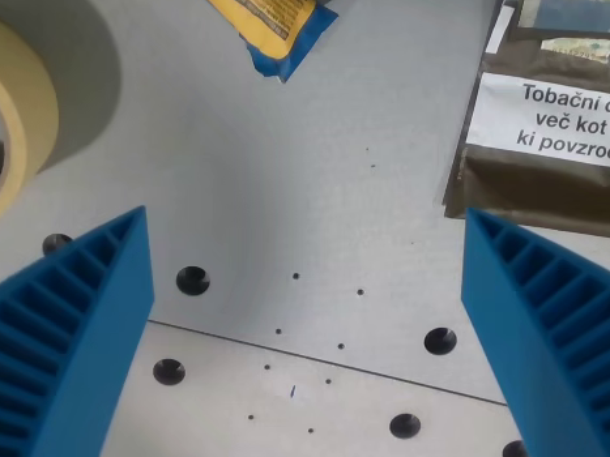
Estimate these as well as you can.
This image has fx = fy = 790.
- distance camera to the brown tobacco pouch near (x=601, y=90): 37.2 cm.
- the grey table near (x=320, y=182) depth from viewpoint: 39.8 cm.
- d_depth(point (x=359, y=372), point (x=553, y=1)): 11.2 cm.
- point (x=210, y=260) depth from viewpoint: 41.7 cm.
